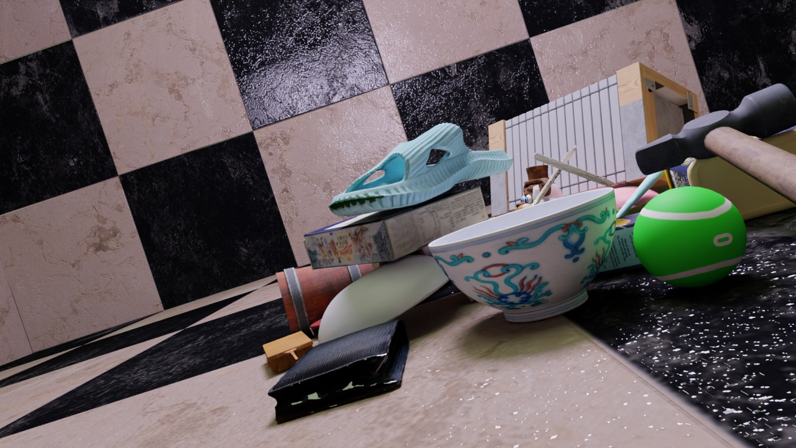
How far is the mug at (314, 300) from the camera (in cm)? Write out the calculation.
Edges: (277, 273), (368, 272)
True size across the view ≈ 11.4 cm
Size in pixels = √((368 - 277)² + (273 - 272)²) = 91 px
Focal length ≈ 570 px
Depth = focal length × true size / size in pixels = 570 × 11.4 / 91 = 71.4 cm
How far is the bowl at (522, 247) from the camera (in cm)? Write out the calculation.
Edges: (431, 254), (616, 202)
True size across the view ≈ 14.8 cm
Size in pixels = √((616 - 431)² + (254 - 202)²) = 192 px
Depth = focal length × true size / size in pixels = 570 × 14.8 / 192 = 43.9 cm
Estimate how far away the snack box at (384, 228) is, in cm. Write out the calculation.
Edges: (308, 256), (486, 209)
True size across the view ≈ 19.7 cm
Size in pixels = √((486 - 308)² + (256 - 209)²) = 184 px
Depth = focal length × true size / size in pixels = 570 × 19.7 / 184 = 61.0 cm
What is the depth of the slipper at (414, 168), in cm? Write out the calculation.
Edges: (332, 213), (503, 150)
True size across the view ≈ 19.4 cm
Size in pixels = √((503 - 332)² + (213 - 150)²) = 182 px
Depth = focal length × true size / size in pixels = 570 × 19.4 / 182 = 60.8 cm
